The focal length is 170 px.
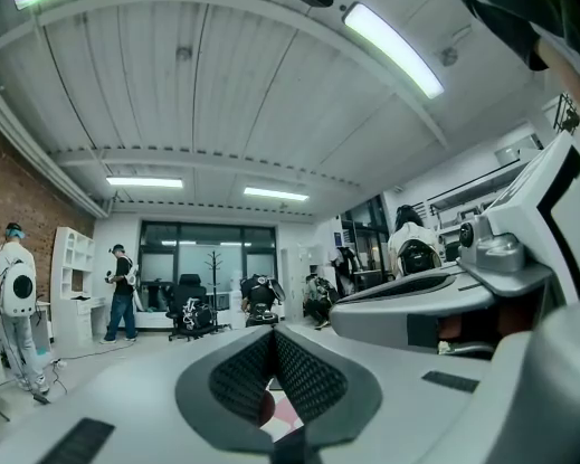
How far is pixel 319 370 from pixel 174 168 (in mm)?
3212

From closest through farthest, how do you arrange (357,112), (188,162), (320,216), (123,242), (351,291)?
(357,112)
(188,162)
(123,242)
(351,291)
(320,216)

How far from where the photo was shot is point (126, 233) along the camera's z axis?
2.889 metres

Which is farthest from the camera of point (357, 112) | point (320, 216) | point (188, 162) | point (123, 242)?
point (320, 216)

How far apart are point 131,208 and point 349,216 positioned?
6032 millimetres

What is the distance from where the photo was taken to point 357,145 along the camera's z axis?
7.965 ft

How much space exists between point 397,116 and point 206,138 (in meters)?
2.543

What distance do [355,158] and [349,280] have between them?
3.133m

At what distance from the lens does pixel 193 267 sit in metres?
3.538

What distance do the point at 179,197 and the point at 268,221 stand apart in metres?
2.329

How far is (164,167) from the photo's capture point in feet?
7.450

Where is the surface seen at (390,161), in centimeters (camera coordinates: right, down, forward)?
(181.8, -126.9, 275.5)

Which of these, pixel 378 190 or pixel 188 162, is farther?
pixel 378 190

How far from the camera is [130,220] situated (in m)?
3.000

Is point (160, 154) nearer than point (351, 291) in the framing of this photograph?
Yes

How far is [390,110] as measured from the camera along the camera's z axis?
174.6cm

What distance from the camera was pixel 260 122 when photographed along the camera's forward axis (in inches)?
75.31

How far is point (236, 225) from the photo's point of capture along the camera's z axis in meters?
4.377

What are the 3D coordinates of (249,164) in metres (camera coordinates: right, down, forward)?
(-0.625, -1.078, 2.559)

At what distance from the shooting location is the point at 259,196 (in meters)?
3.701

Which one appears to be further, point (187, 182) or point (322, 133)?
point (187, 182)

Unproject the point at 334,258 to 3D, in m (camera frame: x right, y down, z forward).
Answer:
(1.258, 0.743, 4.668)

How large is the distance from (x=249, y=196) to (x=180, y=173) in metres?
1.522
